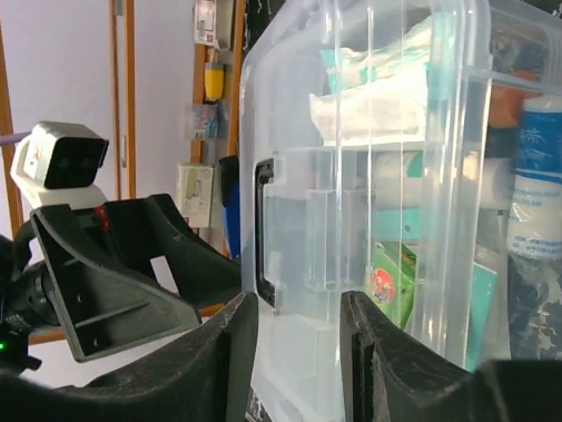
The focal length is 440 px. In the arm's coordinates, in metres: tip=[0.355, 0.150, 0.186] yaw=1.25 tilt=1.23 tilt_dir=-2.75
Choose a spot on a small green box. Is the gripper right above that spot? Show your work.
Small green box: at (392, 280)
Where the gripper would land: (406, 285)
Error right in the image ≈ -0.007 m
Error up in the image ≈ 0.001 m
Image right, in the arm's axes = (cos(yaw), sin(yaw)) = (cos(1.25), sin(1.25)) = (0.315, 0.949)
Image up, in the arm's axes = (-sin(yaw), cos(yaw)) = (-0.949, 0.315)
Move = error right * image right + error up * image up = -0.007 * (0.315, 0.949) + 0.001 * (-0.949, 0.315) = (-0.003, -0.006) m
New position = tip + move = (0.355, 0.150) + (-0.003, -0.006) = (0.352, 0.144) m
Length of the move = sqrt((-0.003)^2 + (-0.006)^2) = 0.007 m
Lined up (within 0.02 m)? 0.007 < 0.02, so yes
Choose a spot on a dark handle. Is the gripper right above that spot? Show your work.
Dark handle: at (266, 168)
Where the gripper would land: (406, 285)
Error right in the image ≈ -0.119 m
Error up in the image ≈ 0.054 m
Image right, in the arm's axes = (cos(yaw), sin(yaw)) = (cos(1.25), sin(1.25)) = (0.315, 0.949)
Image up, in the arm's axes = (-sin(yaw), cos(yaw)) = (-0.949, 0.315)
Move = error right * image right + error up * image up = -0.119 * (0.315, 0.949) + 0.054 * (-0.949, 0.315) = (-0.089, -0.096) m
New position = tip + move = (0.355, 0.150) + (-0.089, -0.096) = (0.266, 0.054) m
Length of the move = sqrt((-0.089)^2 + (-0.096)^2) = 0.131 m
Lined up (within 0.02 m)? 0.131 >= 0.02, so no
